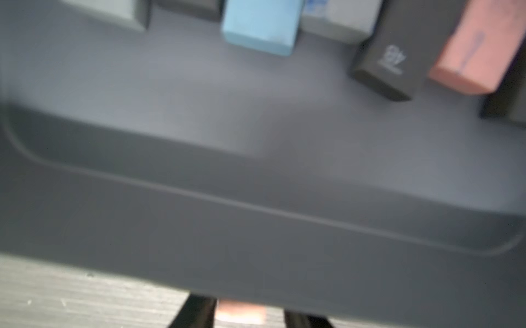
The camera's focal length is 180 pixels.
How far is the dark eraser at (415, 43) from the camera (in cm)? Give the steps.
Real size ~ 2.5 cm
Edge pixels: (377, 23), (438, 56)
Size in the image = sqrt((438 - 377)**2 + (56 - 23)**2) = 69 px
Distance = focal length * real size / size in the image = 180 * 2.5 / 69 = 6.5 cm
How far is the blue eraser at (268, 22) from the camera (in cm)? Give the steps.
Real size ~ 2.6 cm
Edge pixels: (224, 12), (298, 29)
Size in the image = sqrt((298 - 224)**2 + (29 - 12)**2) = 76 px
Distance = focal length * real size / size in the image = 180 * 2.6 / 76 = 6.2 cm
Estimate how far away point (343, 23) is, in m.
0.062
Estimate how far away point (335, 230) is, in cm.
8.7
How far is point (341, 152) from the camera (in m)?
0.083
